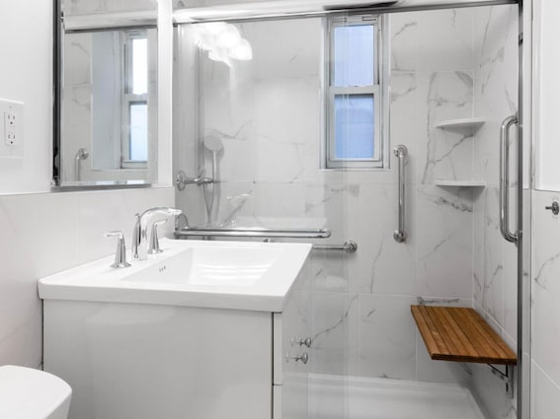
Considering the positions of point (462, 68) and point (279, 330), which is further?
point (462, 68)

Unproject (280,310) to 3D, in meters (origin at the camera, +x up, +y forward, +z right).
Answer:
(-0.19, 0.72, 0.00)

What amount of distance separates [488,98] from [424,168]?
1.48 ft

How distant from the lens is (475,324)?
176 cm

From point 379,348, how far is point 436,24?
5.96 ft

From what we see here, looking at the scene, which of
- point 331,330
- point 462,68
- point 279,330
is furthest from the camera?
point 462,68

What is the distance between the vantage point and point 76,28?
0.98 m

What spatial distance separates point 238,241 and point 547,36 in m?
1.31

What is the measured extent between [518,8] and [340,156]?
88cm

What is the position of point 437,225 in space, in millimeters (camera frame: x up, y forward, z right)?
(-87, 2017, 862)

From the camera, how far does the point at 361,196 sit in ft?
6.76

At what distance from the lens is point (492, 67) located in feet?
5.60

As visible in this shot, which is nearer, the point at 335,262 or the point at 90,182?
the point at 90,182

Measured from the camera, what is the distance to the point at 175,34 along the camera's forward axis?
1.59 metres

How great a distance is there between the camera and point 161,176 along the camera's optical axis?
60.3 inches

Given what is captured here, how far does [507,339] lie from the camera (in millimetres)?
1569

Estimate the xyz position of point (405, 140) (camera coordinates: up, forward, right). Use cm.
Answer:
(38, 202, 69)

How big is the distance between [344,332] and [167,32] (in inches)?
61.7

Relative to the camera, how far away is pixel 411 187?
6.66 feet

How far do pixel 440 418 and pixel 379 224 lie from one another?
40.4 inches

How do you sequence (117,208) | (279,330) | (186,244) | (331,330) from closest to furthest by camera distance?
(279,330) → (117,208) → (186,244) → (331,330)

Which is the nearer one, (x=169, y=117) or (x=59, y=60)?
(x=59, y=60)

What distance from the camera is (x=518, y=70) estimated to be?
4.59ft
